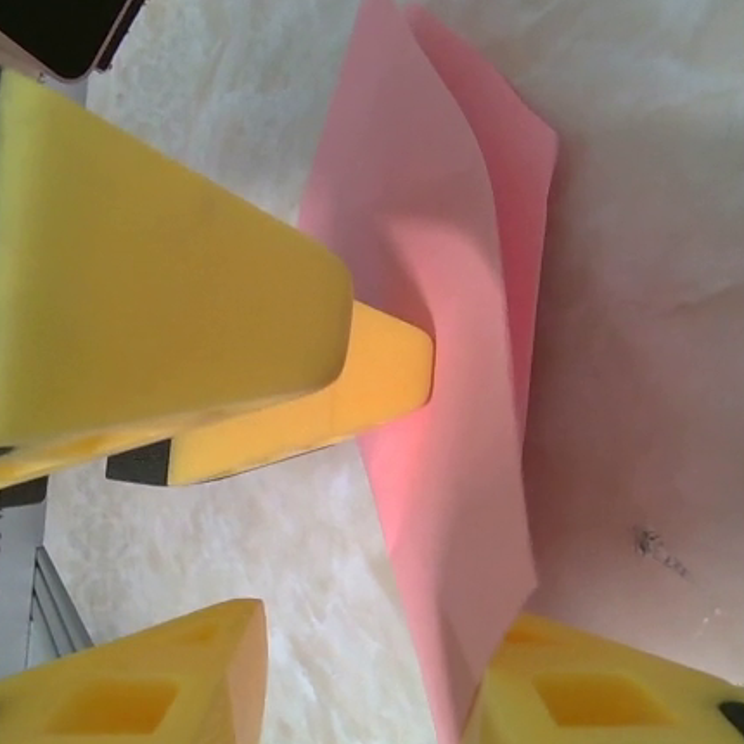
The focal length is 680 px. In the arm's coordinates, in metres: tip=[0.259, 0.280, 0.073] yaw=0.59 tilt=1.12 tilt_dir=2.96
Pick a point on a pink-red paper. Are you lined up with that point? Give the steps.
Pink-red paper: pixel (429, 180)
Going straight down, the gripper lands at: (639, 601)
Error right in the picture ≈ -0.035 m
Error up in the picture ≈ 0.099 m
Picture right, in the arm's axes = (cos(yaw), sin(yaw)) = (cos(0.59), sin(0.59)) = (0.831, 0.556)
Picture up, in the arm's axes = (-sin(yaw), cos(yaw)) = (-0.556, 0.831)
Move = error right × picture right + error up × picture up = -0.035 × (0.831, 0.556) + 0.099 × (-0.556, 0.831) = (-0.084, 0.063) m
Goal = tip + move = (0.259, 0.280) + (-0.084, 0.063) = (0.175, 0.343) m
Distance to move = √((-0.084)² + 0.063²) = 0.105 m
Lined up (within 0.02 m)? 0.105 ≥ 0.02, so no
